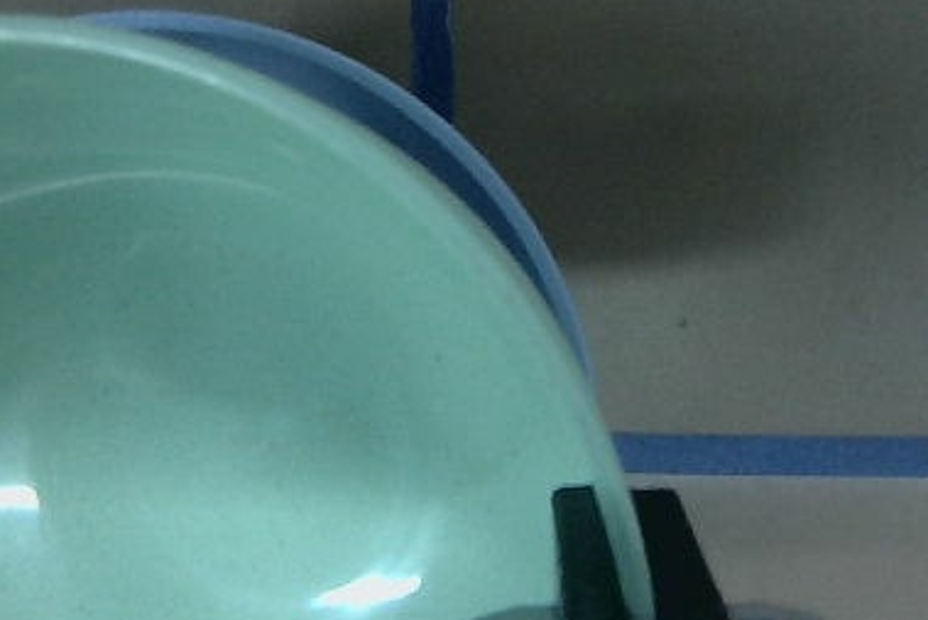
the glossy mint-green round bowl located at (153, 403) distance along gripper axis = 44 mm.
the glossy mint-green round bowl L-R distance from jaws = 81 mm left.
